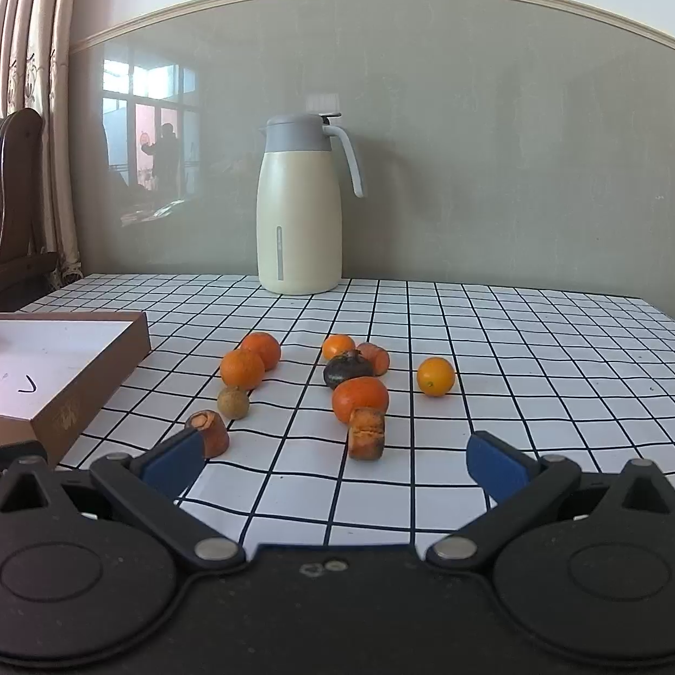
Operator: Would choosing the cream thermos jug be an error if the request was for whichever of the cream thermos jug and the small round orange fruit seen at (x=435, y=376) is further right in the image?
Robot: yes
Operator: Reading this photo left to right like a line of text, which comes first, the cream thermos jug or the small round orange fruit seen at (x=435, y=376)?
Robot: the cream thermos jug
Operator: In a re-render with exponential distance fog, which would show stronger contrast, the cream thermos jug or the small round orange fruit seen at (x=435, y=376)?
Robot: the small round orange fruit
Operator: Which of the small round orange fruit seen at (x=435, y=376) or the cream thermos jug could a straight wire from the camera reach using the shorter length?
Robot: the small round orange fruit
